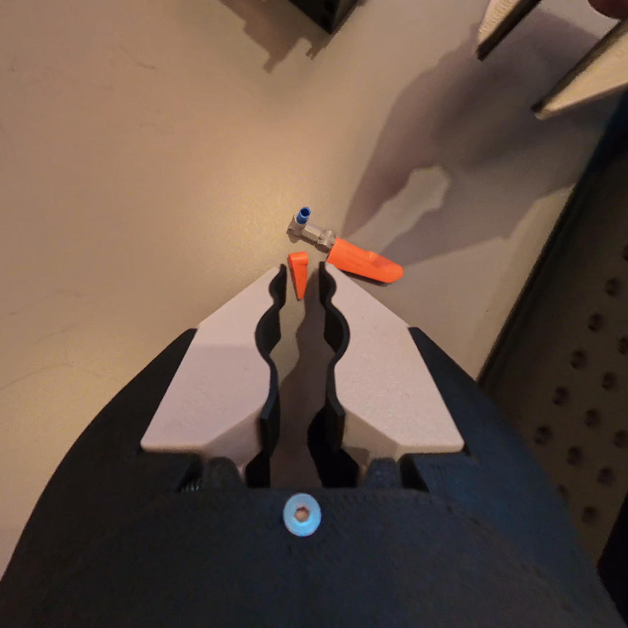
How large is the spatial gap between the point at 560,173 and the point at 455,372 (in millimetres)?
181

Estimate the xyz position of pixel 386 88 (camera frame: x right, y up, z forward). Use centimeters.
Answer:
(3.9, 12.2, 16.2)

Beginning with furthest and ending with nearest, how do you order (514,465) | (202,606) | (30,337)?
(30,337)
(514,465)
(202,606)

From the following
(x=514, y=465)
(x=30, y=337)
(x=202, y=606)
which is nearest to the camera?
(x=202, y=606)

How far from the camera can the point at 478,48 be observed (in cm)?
7.1

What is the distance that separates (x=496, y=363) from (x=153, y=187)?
193 mm

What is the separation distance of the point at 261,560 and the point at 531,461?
0.174ft

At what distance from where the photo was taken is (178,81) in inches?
5.55

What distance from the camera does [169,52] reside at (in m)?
0.14

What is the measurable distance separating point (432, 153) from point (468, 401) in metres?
0.15

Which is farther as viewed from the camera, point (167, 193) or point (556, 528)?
point (167, 193)

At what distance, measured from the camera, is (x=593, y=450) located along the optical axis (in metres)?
0.17

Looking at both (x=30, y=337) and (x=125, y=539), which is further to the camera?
(x=30, y=337)

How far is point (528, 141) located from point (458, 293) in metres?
0.10

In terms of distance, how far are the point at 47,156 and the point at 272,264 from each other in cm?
11.0

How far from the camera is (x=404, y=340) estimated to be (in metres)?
0.09

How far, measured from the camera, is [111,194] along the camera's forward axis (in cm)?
13.7

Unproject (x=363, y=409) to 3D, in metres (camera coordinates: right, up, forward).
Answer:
(0.011, -0.021, 0.072)

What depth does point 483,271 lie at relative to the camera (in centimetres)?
17.7

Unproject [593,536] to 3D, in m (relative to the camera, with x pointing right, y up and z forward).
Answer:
(0.143, -0.113, 0.169)

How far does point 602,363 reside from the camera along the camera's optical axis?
0.549 feet

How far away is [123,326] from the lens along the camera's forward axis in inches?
5.49
